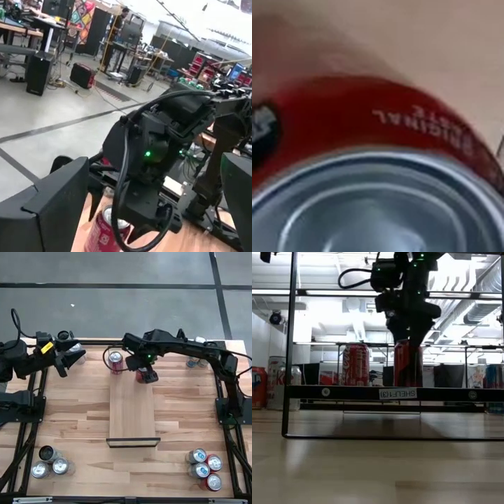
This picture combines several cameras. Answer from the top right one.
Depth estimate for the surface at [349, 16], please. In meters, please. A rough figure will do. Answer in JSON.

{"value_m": 0.20}

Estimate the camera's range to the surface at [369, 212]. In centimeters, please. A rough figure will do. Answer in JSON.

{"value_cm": 8}

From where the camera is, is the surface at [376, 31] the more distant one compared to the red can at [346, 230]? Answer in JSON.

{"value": true}

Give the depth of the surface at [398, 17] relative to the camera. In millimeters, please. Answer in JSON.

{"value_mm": 201}

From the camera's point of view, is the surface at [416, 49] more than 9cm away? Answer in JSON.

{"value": true}

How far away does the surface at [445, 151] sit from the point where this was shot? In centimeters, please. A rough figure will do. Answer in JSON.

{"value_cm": 8}

